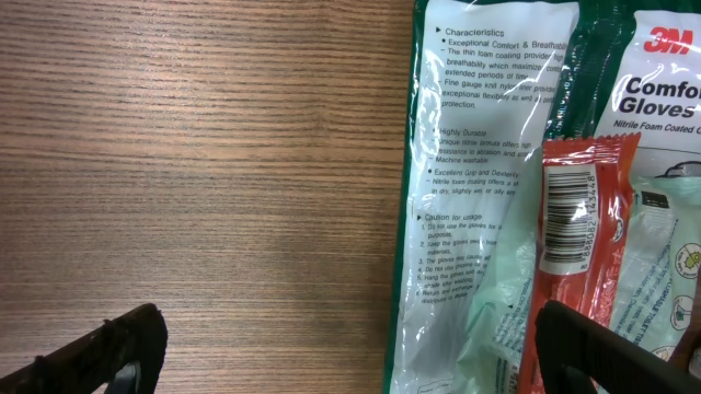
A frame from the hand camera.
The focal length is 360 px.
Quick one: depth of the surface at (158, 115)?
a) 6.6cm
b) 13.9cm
b

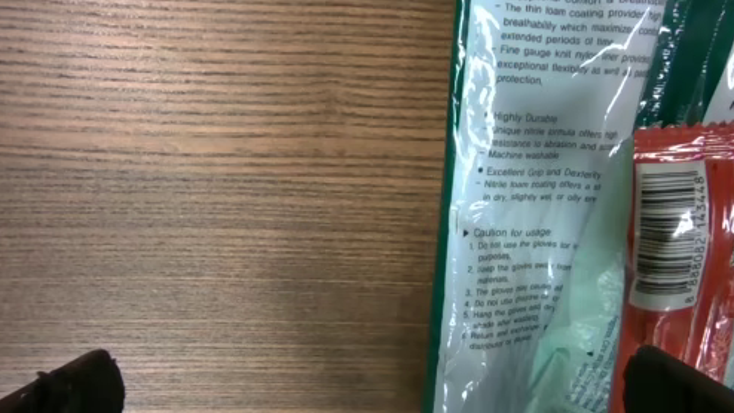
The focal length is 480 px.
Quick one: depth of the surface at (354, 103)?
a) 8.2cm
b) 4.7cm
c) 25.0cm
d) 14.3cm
d

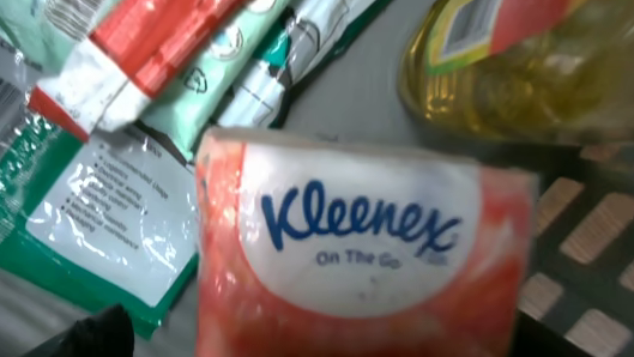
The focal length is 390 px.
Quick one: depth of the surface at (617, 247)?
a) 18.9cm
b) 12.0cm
b

